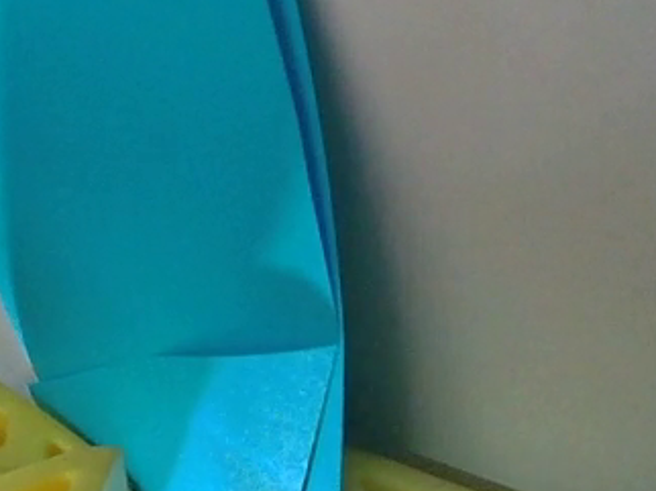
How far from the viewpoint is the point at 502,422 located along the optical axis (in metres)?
0.083

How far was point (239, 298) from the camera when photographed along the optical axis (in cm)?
9.9

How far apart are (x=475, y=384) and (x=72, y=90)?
6.4 centimetres

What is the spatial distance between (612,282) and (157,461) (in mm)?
80

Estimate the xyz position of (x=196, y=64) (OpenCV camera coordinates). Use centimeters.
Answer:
(-1.5, -2.0, 8.8)

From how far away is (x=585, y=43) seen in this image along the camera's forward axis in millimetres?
64

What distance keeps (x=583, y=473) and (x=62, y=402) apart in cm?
9.8

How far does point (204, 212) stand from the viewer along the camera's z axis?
0.319ft

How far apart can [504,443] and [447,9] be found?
1.68 inches

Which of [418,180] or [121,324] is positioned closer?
[418,180]

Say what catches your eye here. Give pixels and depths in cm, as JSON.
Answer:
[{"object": "white table", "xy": [577, 17], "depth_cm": 6.4}]

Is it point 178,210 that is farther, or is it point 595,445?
point 178,210

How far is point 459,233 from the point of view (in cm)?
7.8

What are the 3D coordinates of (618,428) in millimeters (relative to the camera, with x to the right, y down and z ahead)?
(25, 16, 75)

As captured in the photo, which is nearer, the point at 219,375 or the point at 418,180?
the point at 418,180

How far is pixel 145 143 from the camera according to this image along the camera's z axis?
100 mm

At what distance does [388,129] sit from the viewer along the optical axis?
79mm

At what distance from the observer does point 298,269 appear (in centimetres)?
9.0
